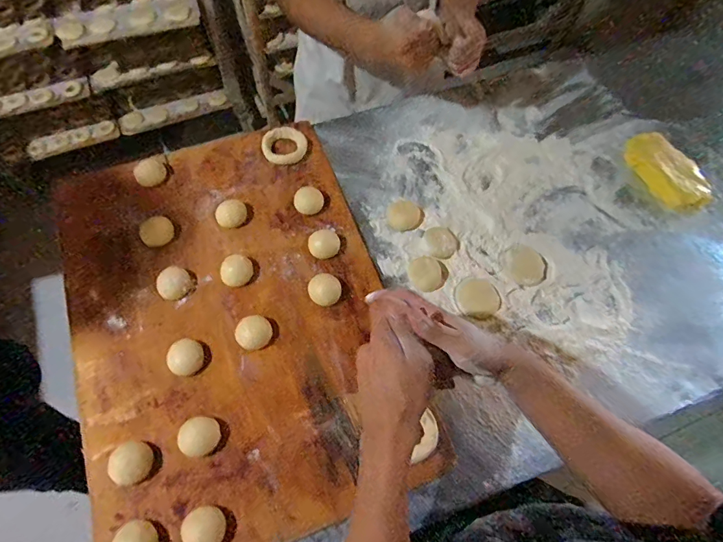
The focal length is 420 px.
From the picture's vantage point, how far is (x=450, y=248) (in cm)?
63.2

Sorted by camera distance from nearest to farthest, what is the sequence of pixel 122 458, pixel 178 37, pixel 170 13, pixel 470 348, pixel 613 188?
1. pixel 470 348
2. pixel 122 458
3. pixel 613 188
4. pixel 170 13
5. pixel 178 37

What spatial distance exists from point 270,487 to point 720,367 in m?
0.620

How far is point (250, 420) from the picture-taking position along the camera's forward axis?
528mm

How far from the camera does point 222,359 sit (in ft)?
1.845

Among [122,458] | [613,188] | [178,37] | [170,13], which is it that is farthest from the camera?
[178,37]

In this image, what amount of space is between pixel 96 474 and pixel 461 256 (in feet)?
1.829

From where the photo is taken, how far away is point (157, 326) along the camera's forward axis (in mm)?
578

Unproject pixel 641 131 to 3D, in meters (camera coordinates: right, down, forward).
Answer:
(0.512, -0.255, 0.761)

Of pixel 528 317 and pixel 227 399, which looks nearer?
pixel 227 399

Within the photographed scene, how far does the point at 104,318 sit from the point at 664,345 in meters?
0.776

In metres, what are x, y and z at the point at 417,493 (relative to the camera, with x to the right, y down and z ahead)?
(0.068, 0.268, 0.502)

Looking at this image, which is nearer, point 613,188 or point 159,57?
point 613,188

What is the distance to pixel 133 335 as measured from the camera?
57.0 centimetres

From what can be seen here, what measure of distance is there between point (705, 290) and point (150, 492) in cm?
80.5

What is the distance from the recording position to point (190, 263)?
2.011ft

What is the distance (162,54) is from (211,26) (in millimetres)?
202

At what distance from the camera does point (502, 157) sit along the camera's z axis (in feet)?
2.386

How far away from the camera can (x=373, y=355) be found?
404 mm

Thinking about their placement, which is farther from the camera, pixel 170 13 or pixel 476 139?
pixel 170 13

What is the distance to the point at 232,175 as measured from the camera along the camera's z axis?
2.255ft

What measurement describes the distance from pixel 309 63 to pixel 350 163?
304 mm

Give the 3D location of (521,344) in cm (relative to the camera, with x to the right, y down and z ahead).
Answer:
(22.5, 10.3, 58.6)
